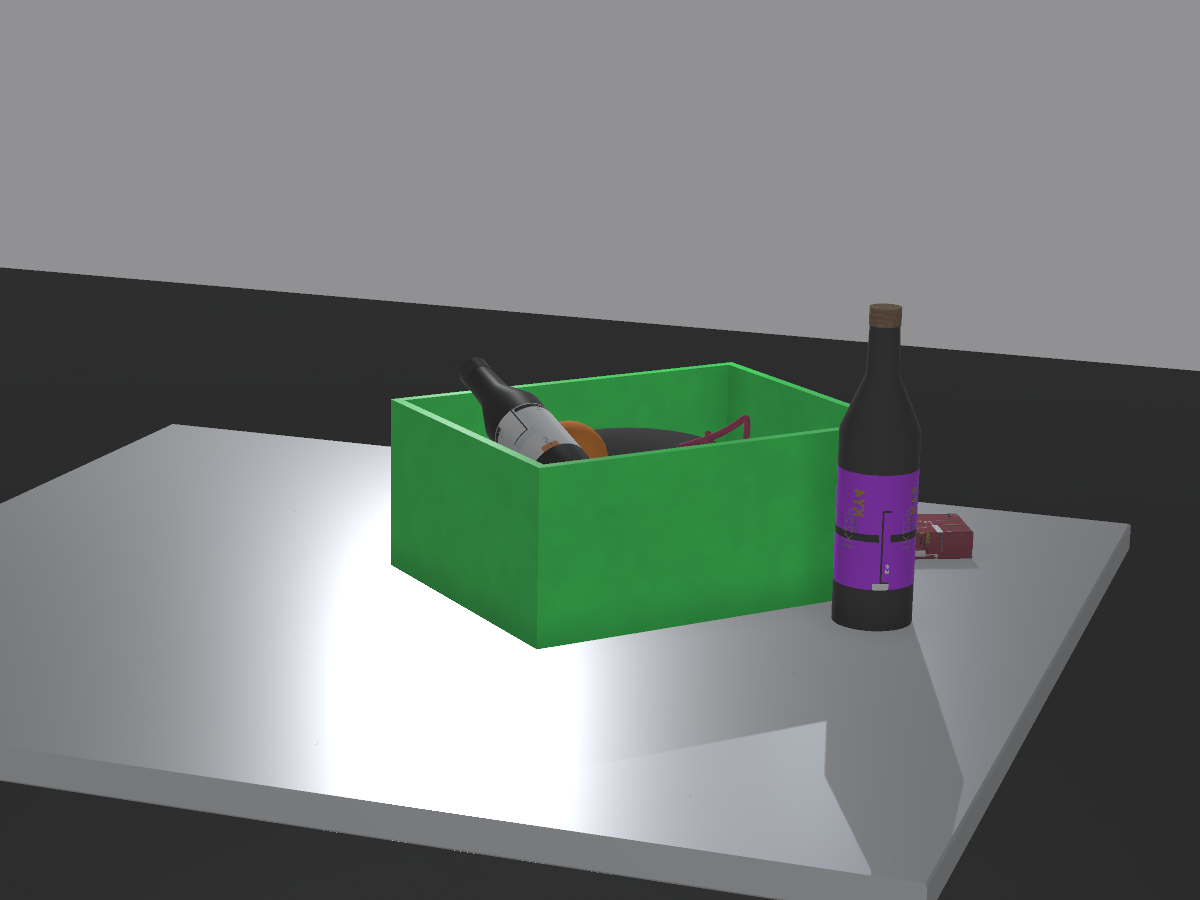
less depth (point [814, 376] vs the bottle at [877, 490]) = The bottle at [877, 490].
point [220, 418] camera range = 631 centimetres.
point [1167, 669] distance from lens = 466 centimetres.
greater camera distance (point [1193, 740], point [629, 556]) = Point [1193, 740].
